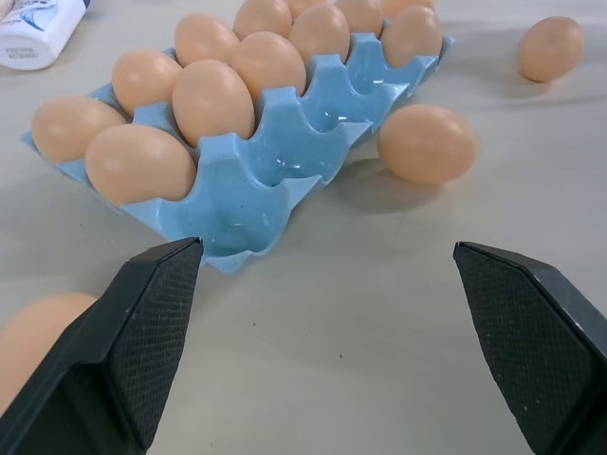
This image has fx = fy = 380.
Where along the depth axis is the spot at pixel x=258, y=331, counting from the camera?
15 cm.
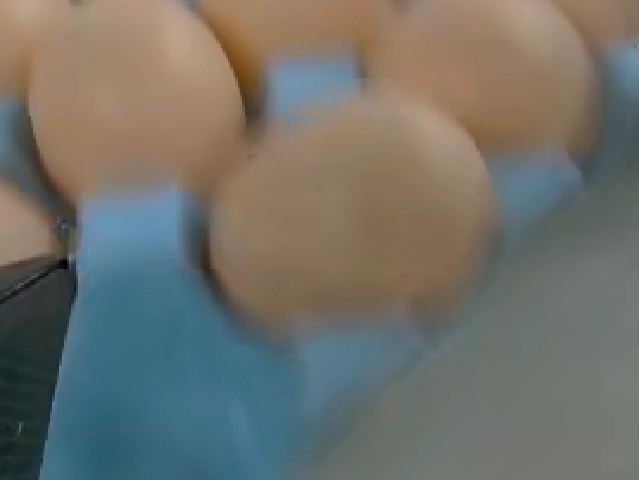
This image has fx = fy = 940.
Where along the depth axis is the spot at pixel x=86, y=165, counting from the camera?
17 cm.
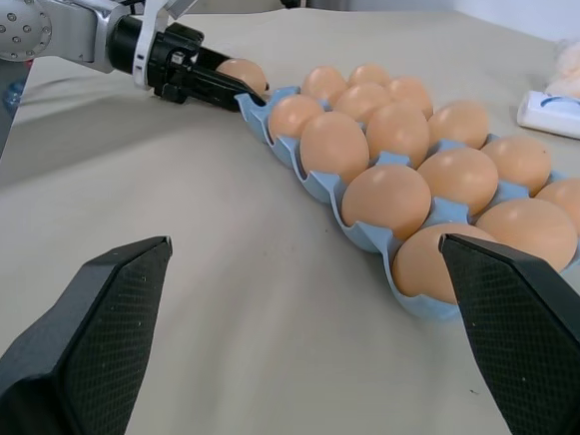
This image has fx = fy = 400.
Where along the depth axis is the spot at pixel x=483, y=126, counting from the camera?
28 cm.
